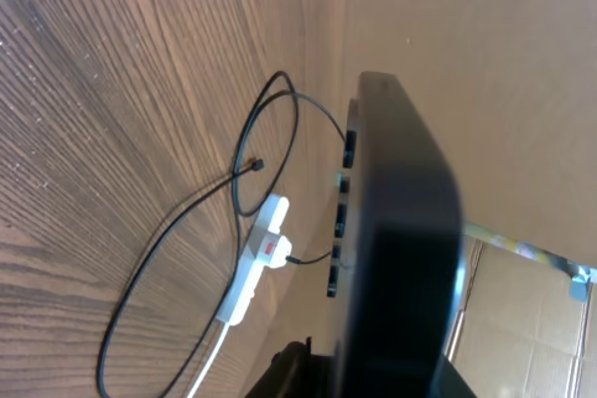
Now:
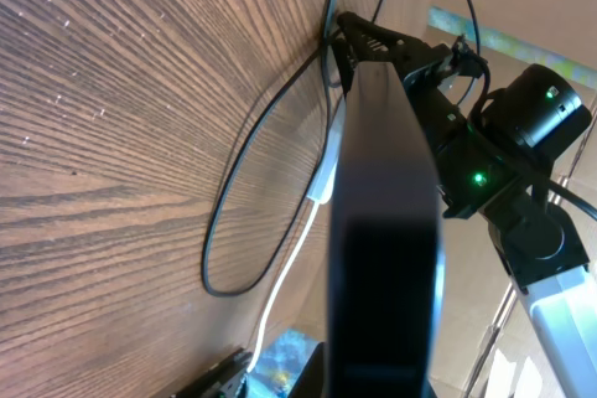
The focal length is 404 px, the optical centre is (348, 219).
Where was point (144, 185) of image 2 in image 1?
[62, 254]
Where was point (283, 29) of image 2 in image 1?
[199, 159]
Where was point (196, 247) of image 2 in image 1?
[97, 335]
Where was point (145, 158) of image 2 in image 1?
[69, 231]
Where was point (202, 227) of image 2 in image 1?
[106, 315]
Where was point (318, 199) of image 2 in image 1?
[228, 320]
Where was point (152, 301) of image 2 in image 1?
[41, 383]
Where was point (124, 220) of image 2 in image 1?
[37, 282]
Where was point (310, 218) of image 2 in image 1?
[218, 343]
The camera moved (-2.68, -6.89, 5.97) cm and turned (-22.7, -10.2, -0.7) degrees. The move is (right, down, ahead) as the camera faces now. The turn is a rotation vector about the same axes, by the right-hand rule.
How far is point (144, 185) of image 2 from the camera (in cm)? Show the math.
Match in image 1: (62, 254)
Lens distortion: small
With the camera's turn undone = (62, 254) rotated by (22.7, 10.2, 0.7) degrees = (150, 91)
Shift in y = 91 - 185 = -94 px
Pixels from centre = 91 - 219 = -128 px
Depth = (focal length * move down - pixels from centre * move ahead) / shift = (404 * (-6.89) - (-128) * 5.97) / (-94) = (-2783.56 - (-764.16)) / (-94) = -2019.4 / (-94) = 21.5 cm
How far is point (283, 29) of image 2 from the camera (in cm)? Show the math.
Match in image 1: (199, 159)
Lens distortion: small
With the camera's turn undone = (199, 159) rotated by (22.7, 10.2, 0.7) degrees = (263, -19)
Shift in y = -19 - 29 = -48 px
Pixels from centre = -19 - 219 = -238 px
Depth = (focal length * move down - pixels from centre * move ahead) / shift = (404 * (-6.89) - (-238) * 5.97) / (-48) = (-2783.56 - (-1420.86)) / (-48) = -1362.7 / (-48) = 28.4 cm
